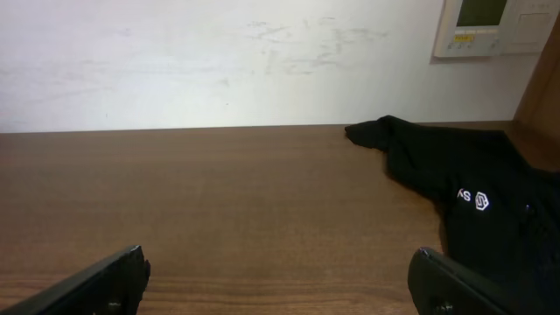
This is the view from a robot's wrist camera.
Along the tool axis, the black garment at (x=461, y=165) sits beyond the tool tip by 31 centimetres.
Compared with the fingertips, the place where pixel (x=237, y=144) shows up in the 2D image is higher.
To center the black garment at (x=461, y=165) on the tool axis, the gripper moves 27 centimetres right and 12 centimetres down.
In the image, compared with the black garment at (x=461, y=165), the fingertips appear lower.
